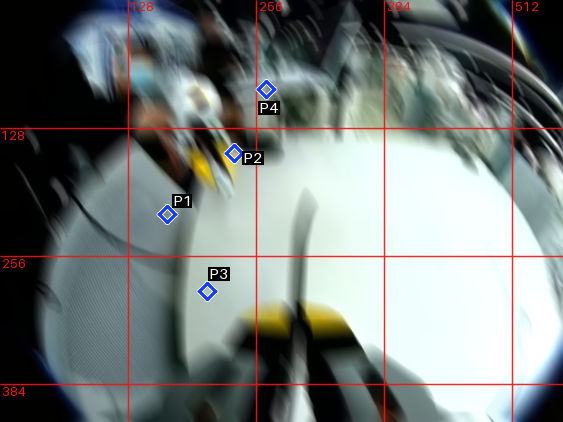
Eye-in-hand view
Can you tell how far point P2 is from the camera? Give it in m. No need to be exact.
0.42

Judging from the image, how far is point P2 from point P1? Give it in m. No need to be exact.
0.23

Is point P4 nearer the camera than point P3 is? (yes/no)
No.

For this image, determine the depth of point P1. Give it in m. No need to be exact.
0.25

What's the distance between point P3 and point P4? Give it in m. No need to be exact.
0.45

